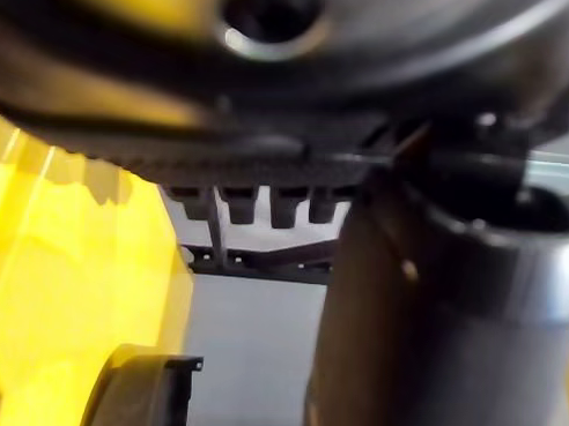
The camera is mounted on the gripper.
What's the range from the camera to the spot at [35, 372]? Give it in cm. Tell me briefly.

15.4 centimetres or so.

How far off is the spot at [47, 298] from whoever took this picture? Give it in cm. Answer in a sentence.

That's 16.0 centimetres.

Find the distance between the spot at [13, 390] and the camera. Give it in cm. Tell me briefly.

Somewhere near 13.7 centimetres.

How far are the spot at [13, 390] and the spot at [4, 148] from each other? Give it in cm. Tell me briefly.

About 10.3 centimetres apart.

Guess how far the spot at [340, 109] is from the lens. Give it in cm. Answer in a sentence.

It's roughly 5.0 centimetres from the lens.

